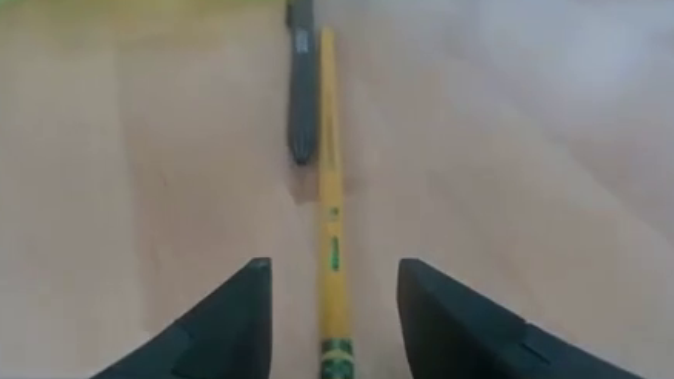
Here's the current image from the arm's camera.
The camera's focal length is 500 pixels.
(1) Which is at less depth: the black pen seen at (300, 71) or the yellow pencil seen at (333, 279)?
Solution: the yellow pencil
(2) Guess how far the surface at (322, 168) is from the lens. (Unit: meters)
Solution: 0.163 meters
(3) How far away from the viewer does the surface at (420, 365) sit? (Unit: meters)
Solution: 0.097 meters
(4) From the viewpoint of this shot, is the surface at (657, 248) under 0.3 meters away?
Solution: yep
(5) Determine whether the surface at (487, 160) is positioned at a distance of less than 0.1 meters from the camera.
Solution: nope
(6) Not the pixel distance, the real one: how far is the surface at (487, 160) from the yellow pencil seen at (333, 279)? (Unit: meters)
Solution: 0.075 meters
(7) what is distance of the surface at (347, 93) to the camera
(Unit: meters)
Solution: 0.203 meters
